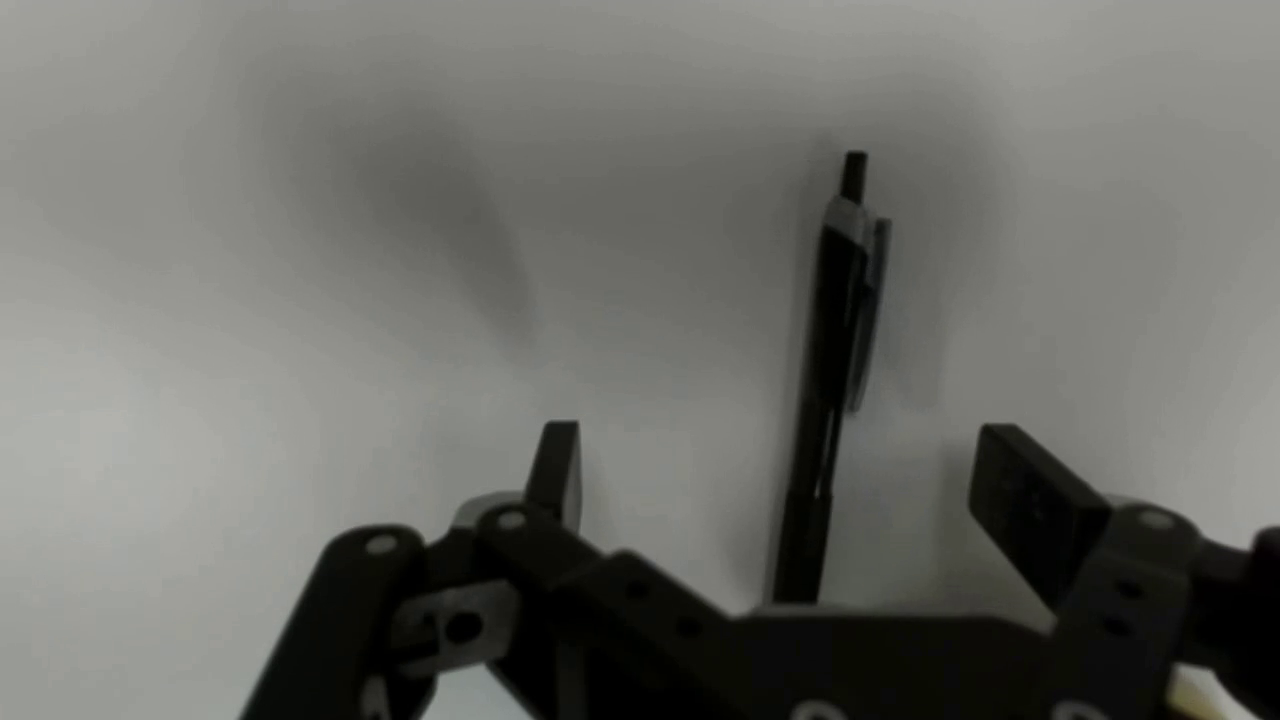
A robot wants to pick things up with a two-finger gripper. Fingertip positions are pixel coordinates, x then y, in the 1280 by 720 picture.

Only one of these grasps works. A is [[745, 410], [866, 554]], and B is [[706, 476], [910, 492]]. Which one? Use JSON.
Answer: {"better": "B", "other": "slips"}

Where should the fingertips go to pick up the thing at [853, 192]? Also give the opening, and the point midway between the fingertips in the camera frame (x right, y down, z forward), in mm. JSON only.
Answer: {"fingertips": [[699, 442], [932, 455]], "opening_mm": 58, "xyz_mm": [43, 22, 186]}

